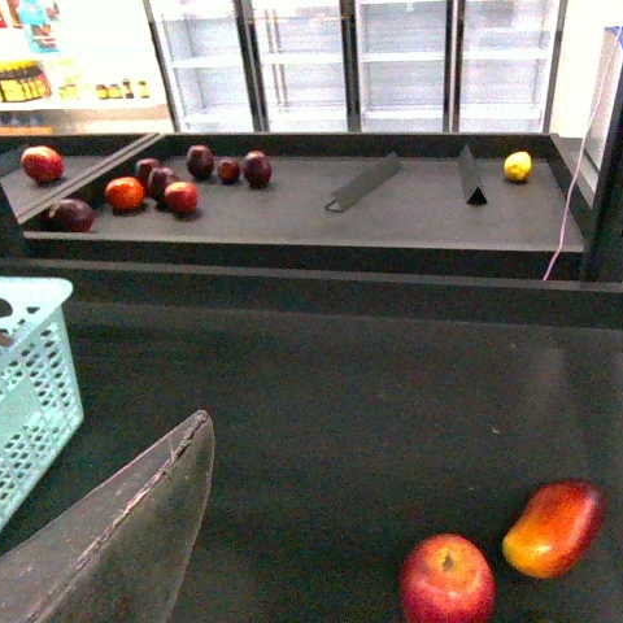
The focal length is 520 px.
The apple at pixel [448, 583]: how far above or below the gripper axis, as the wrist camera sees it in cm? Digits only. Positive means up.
-31.8
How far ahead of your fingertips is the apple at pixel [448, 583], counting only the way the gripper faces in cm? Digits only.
17.2
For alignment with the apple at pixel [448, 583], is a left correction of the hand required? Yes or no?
no
